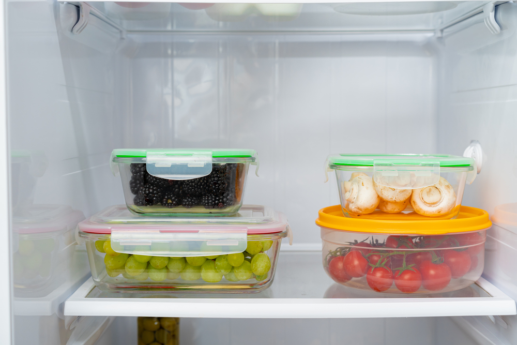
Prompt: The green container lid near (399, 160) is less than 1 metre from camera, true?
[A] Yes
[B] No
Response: A

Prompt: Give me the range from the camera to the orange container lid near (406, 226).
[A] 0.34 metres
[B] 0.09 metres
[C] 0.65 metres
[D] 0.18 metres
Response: C

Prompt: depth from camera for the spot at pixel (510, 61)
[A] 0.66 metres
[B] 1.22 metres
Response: A

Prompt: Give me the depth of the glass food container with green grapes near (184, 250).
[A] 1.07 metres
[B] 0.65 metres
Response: B

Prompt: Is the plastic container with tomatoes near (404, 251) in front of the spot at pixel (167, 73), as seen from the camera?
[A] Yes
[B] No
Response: A

